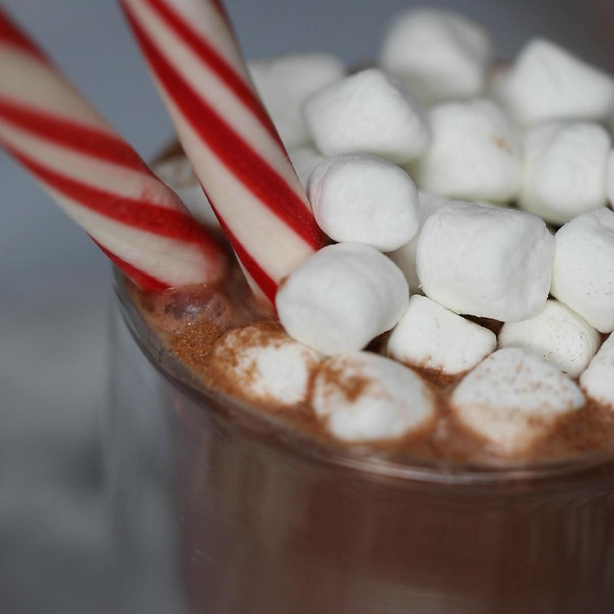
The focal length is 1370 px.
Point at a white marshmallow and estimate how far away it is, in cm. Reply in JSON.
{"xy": [485, 261], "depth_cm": 13.8}
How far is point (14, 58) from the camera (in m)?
0.126
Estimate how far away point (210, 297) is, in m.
0.148
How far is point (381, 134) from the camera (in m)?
0.154
